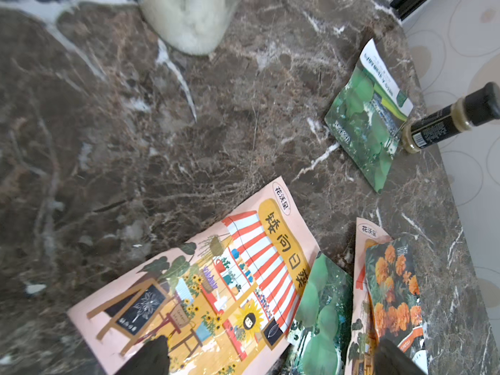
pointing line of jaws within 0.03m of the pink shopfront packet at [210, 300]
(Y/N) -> N.
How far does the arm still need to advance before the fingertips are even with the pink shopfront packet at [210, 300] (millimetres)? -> Roughly 62mm.
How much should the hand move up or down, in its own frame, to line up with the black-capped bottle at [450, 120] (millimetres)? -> Up: 52mm.
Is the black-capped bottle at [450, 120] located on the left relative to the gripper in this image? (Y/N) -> N.
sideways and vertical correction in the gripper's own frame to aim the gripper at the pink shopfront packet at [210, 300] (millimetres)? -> Left: 39mm; down: 35mm.
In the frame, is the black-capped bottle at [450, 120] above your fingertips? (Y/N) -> Y.
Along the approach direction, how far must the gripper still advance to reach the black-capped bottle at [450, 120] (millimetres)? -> Roughly 257mm.
